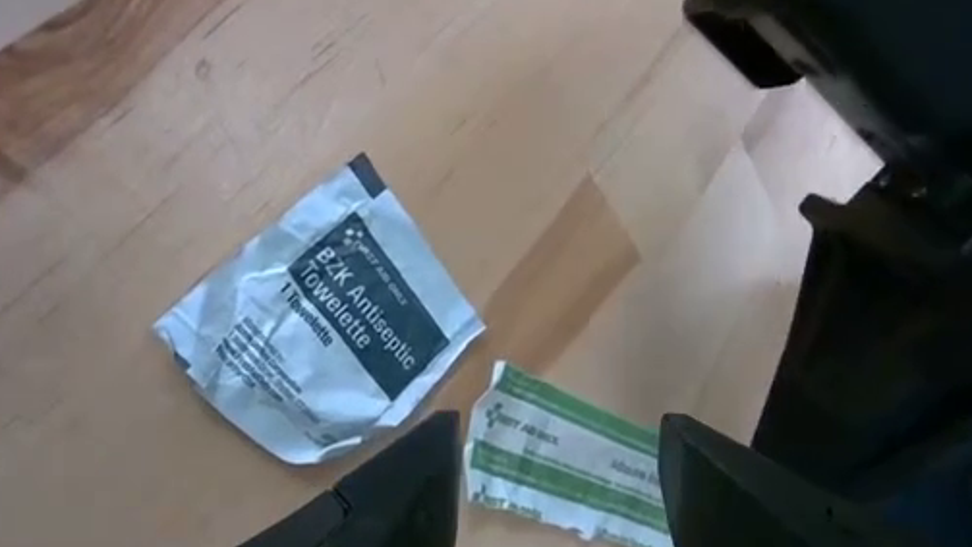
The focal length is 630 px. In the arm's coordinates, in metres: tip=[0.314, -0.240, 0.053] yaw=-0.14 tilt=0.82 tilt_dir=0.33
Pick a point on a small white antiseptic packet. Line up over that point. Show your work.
Small white antiseptic packet: pixel (317, 335)
Where the gripper would land: (412, 417)
Offset right in the picture ~ -0.023 m
Offset up in the picture ~ 0.019 m
Picture right, in the arm's axes = (cos(yaw), sin(yaw)) = (cos(-0.14), sin(-0.14)) = (0.990, -0.140)
Picture up, in the arm's axes = (-sin(yaw), cos(yaw)) = (0.140, 0.990)
Move = offset right * picture right + offset up * picture up = -0.023 * (0.990, -0.140) + 0.019 * (0.140, 0.990) = (-0.020, 0.022) m
Target = tip + move = (0.314, -0.240) + (-0.020, 0.022) = (0.294, -0.218) m
Distance to move = sqrt((-0.020)**2 + 0.022**2) = 0.030 m
Already lined up (within 0.02 m)? 0.030 >= 0.02, so no
